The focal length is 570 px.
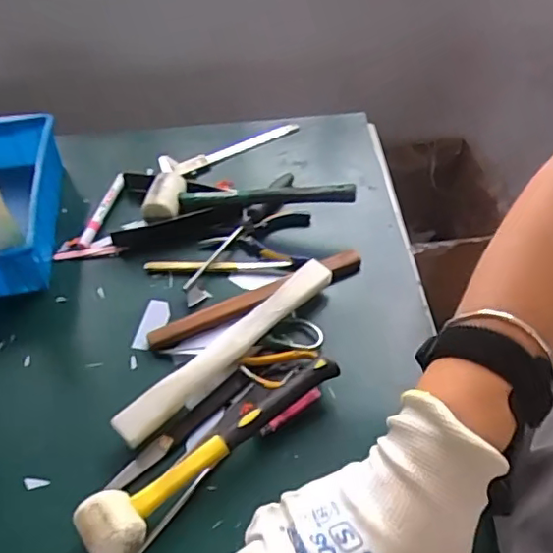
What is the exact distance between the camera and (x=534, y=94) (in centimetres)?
144.6

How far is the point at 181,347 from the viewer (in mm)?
662

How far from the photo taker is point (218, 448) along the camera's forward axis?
0.550 metres

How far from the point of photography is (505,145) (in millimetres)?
1489

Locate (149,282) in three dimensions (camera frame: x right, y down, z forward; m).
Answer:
(-0.164, 0.008, 0.742)

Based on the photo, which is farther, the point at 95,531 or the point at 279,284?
the point at 279,284

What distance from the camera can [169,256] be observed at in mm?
774

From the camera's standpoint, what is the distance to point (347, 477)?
0.292 m

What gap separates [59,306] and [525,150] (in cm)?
126.4

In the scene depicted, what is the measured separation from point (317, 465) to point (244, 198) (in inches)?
14.73

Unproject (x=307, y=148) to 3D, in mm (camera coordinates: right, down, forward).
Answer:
(50, -202, 914)

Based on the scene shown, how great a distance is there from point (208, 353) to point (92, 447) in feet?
0.507

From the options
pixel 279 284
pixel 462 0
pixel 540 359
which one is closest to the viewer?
pixel 540 359

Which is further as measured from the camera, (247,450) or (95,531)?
(247,450)

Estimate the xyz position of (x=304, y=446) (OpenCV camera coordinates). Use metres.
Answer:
(0.028, 0.172, 0.581)

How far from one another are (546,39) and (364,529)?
1.588 m

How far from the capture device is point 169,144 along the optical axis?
0.969 metres

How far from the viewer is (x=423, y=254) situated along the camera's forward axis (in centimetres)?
115.9

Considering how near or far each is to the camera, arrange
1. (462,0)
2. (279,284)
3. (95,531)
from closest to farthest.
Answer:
1. (95,531)
2. (279,284)
3. (462,0)

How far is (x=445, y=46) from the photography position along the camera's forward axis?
1549 millimetres

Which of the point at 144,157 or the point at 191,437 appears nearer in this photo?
the point at 191,437

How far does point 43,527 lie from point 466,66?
5.036ft

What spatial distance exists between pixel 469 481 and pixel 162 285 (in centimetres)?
53.8
